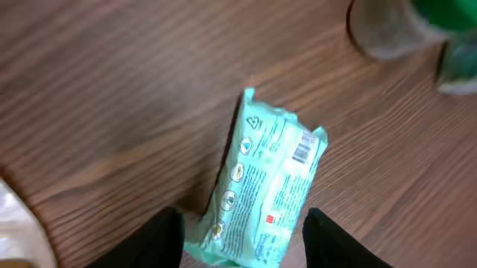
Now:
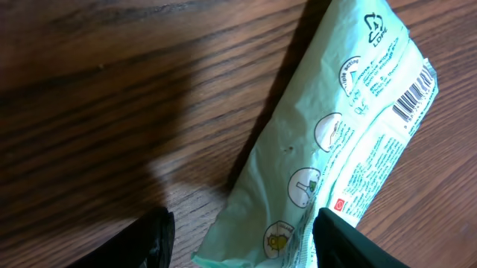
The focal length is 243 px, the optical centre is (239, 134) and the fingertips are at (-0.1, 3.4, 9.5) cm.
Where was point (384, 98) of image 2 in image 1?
[281, 153]
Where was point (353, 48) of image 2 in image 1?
[243, 133]
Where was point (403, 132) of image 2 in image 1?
[304, 171]
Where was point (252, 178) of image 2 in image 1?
[213, 204]
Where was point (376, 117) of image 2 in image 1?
[280, 165]
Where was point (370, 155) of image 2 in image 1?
[283, 186]
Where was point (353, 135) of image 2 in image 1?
[266, 176]
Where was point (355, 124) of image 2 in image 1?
[266, 169]
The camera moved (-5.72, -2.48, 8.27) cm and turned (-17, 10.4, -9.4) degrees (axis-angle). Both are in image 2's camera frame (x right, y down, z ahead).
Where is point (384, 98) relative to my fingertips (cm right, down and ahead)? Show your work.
In image 1: (281, 153)
Lens distortion: small
Without the rotation = (281, 153) rotated by (17, -10.4, 9.4) degrees = (239, 83)
Disparity in x = 239 - 384 = -145 px
Pixels from centre = 239 - 239 = 0 px
Depth = (focal length * move right - pixels from centre * move ahead) / disparity = (243 * (-5.72) - 0 * 8.27) / (-145) = (-1389.96 - 0) / (-145) = -1389.96 / (-145) = 9.6 cm
Right of the camera = (x - centre x) * depth / focal length = (384 - 239) * 9.6 / 243 = 5.7 cm
Down from the camera = (y - centre y) * depth / focal length = (98 - 134) * 9.6 / 243 = -1.4 cm
Offset = (right, down, depth) - fingertips = (5.7, -1.4, 9.6) - (-0.1, 3.4, 9.5) = (5.8, -4.8, 0.1) cm
Between the fingers? no
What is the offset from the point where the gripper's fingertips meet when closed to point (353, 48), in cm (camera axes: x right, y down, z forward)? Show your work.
In image 1: (243, 133)
Lens distortion: small
Without the rotation = (243, 133) rotated by (17, -10.4, 9.4) degrees = (204, 55)
Disparity in x = 204 - 353 = -149 px
Pixels from centre = 204 - 239 = -35 px
Depth = (focal length * move right - pixels from centre * move ahead) / disparity = (243 * (-5.72) - (-35) * 8.27) / (-149) = (-1389.96 - (-289.45)) / (-149) = -1100.51 / (-149) = 7.4 cm
Right of the camera = (x - centre x) * depth / focal length = (353 - 239) * 7.4 / 243 = 3.5 cm
Down from the camera = (y - centre y) * depth / focal length = (48 - 134) * 7.4 / 243 = -2.6 cm
Offset = (right, down, depth) - fingertips = (3.5, -2.6, 7.4) - (-0.1, 3.4, 9.5) = (3.6, -6.0, -2.1) cm
Between the fingers? no
